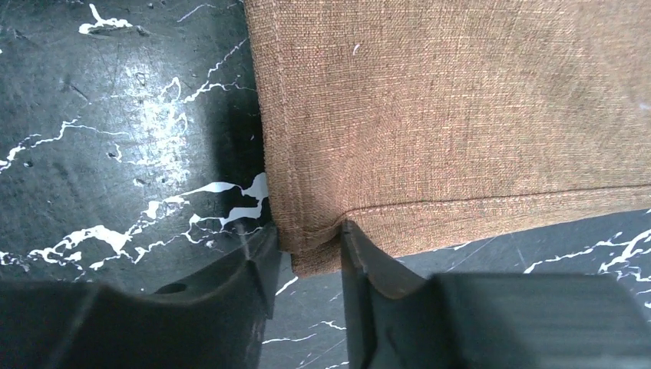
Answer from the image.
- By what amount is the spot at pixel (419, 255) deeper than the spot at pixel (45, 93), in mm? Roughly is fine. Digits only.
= 65
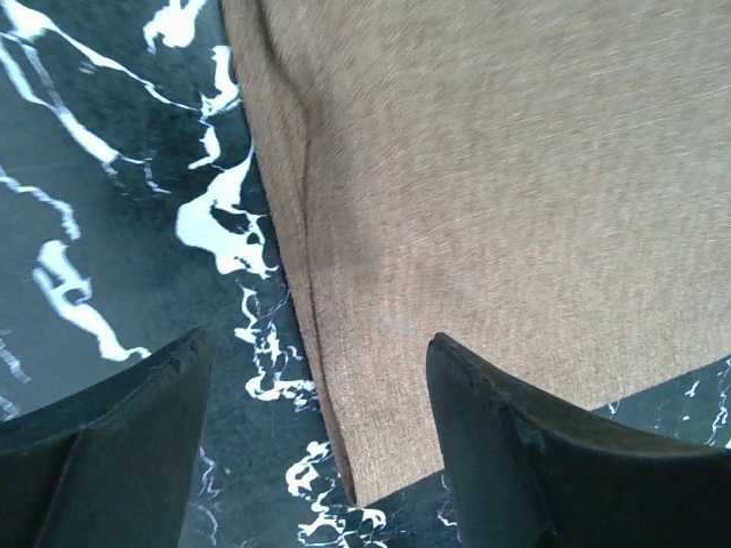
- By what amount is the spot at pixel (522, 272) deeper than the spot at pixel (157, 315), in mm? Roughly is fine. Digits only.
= 50
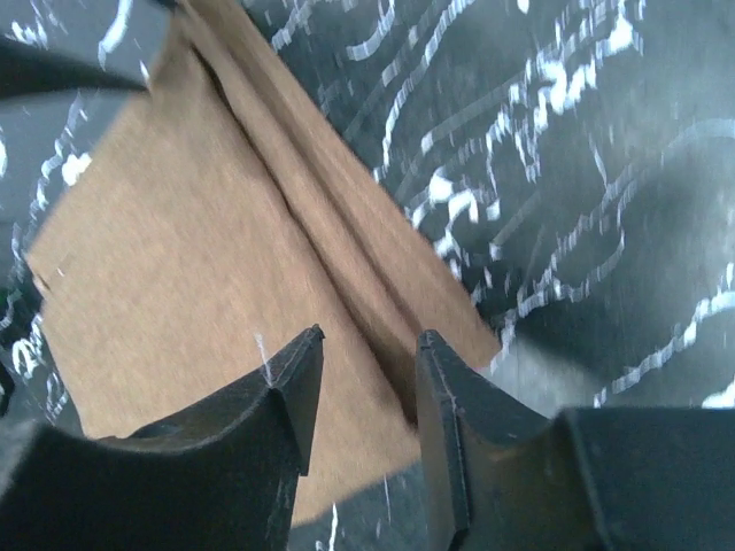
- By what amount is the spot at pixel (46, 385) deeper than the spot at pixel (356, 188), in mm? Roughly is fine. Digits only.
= 172
